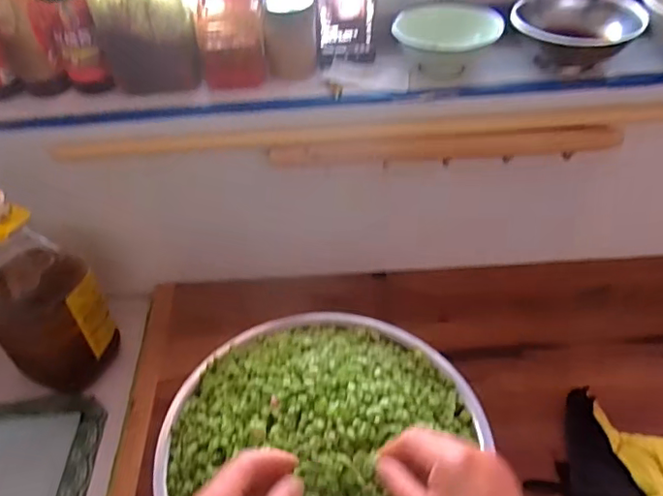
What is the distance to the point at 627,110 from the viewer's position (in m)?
0.708

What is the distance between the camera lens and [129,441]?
690 millimetres

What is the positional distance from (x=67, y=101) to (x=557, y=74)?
63.0 centimetres

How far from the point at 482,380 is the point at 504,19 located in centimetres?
45.2

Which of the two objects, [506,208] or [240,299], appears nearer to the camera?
[506,208]

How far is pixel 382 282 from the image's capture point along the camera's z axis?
87.4cm

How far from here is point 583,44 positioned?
26.94 inches

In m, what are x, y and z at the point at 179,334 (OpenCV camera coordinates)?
(-0.227, 0.130, 0.804)

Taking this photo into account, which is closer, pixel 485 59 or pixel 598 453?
pixel 598 453

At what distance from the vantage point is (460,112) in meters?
0.705

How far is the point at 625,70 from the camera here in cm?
74.4

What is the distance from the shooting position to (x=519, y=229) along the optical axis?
0.771 m

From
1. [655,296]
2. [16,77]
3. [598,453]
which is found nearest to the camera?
[598,453]

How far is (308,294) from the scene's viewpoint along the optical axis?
86.2 cm

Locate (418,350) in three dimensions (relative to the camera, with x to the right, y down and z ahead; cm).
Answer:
(10.1, 12.1, 65.0)

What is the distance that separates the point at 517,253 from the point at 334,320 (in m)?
0.278

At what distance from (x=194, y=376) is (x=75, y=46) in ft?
1.407

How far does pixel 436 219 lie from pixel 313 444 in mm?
384

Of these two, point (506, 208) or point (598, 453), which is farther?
point (506, 208)

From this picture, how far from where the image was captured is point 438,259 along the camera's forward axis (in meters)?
0.786

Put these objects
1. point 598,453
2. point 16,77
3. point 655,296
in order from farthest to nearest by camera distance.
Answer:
point 655,296 > point 16,77 > point 598,453

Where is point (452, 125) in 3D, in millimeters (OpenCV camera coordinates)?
(150, -152, 713)

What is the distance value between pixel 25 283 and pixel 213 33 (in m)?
0.379
